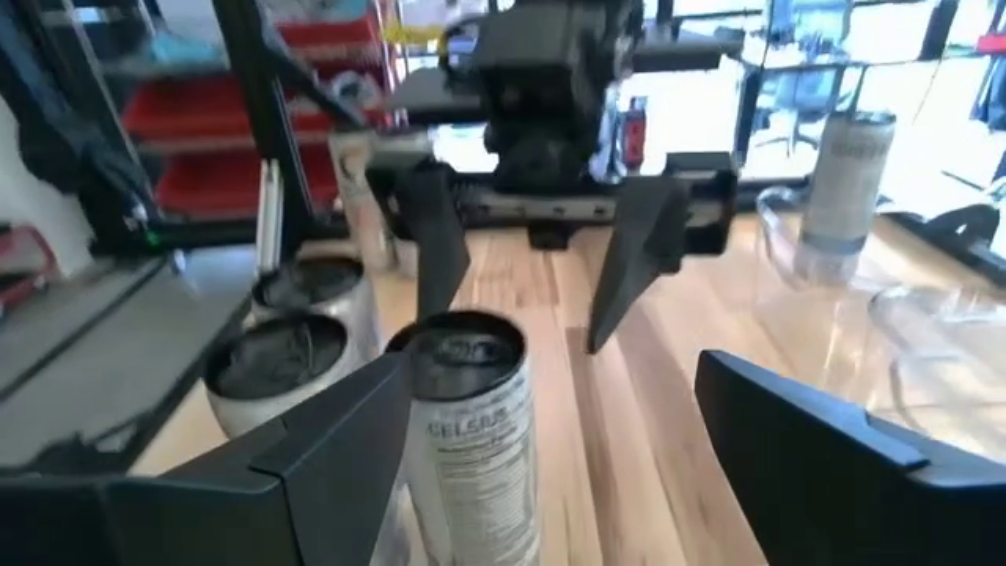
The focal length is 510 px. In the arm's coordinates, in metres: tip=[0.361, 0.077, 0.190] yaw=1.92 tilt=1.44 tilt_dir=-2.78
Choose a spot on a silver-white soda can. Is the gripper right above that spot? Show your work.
Silver-white soda can: pixel (857, 139)
Spot straight below the gripper: below the picture
Error right in the picture ≈ 0.277 m
Error up in the picture ≈ 0.351 m
Picture right, in the arm's axes = (cos(yaw), sin(yaw)) = (cos(1.92), sin(1.92)) = (-0.342, 0.940)
Picture up, in the arm's axes = (-sin(yaw), cos(yaw)) = (-0.940, -0.342)
Move = error right * picture right + error up * picture up = 0.277 * (-0.342, 0.940) + 0.351 * (-0.940, -0.342) = (-0.425, 0.140) m
New position = tip + move = (0.361, 0.077) + (-0.425, 0.140) = (-0.064, 0.217) m
Length of the move = sqrt((-0.425)^2 + 0.140^2) = 0.447 m
Lined up (within 0.02 m)? 0.447 >= 0.02, so no
